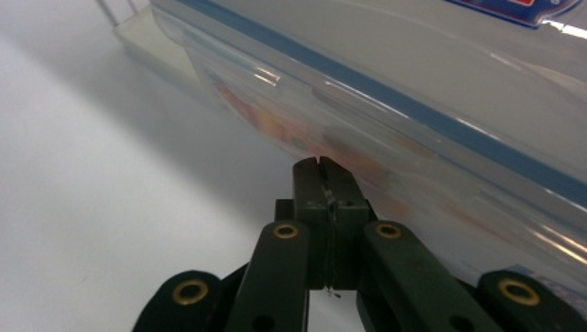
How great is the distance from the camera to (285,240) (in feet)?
0.224

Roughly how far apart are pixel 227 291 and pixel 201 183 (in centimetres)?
9.9

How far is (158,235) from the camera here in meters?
0.141

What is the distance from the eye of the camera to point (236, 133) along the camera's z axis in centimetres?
16.5

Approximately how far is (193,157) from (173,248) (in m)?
0.048

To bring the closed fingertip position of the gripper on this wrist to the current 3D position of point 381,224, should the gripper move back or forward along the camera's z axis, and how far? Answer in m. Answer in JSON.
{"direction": "back", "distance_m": 0.038}

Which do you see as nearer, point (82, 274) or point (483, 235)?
point (483, 235)

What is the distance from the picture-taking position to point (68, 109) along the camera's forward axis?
0.179 meters

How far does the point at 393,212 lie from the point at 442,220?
0.020 m

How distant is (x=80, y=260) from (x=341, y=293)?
4.64 inches

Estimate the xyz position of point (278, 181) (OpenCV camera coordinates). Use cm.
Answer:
(-0.7, 0.8, 15.0)

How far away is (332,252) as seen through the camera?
0.078 meters

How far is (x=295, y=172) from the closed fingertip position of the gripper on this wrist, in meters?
0.017

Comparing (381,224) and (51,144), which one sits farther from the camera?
(51,144)

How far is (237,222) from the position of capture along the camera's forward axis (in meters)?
0.142

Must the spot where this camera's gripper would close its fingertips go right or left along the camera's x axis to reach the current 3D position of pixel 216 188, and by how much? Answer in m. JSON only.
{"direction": "left", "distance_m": 0.047}

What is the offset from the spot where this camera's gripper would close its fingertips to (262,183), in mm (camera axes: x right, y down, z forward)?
(-24, 2, 38)

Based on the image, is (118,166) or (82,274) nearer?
(82,274)

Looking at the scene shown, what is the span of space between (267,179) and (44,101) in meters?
0.150

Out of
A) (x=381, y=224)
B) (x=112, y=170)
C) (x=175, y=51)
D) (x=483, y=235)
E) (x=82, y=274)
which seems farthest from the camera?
(x=175, y=51)

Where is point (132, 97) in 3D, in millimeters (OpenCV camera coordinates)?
(-97, -41, 181)

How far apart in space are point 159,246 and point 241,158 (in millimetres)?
57

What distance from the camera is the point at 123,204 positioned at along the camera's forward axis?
0.149m

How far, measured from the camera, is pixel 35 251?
0.459 feet

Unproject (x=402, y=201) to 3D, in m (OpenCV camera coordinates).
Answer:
(0.045, 0.015, 0.124)

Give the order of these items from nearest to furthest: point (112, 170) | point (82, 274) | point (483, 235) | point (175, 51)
point (483, 235), point (82, 274), point (112, 170), point (175, 51)

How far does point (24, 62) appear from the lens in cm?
20.0
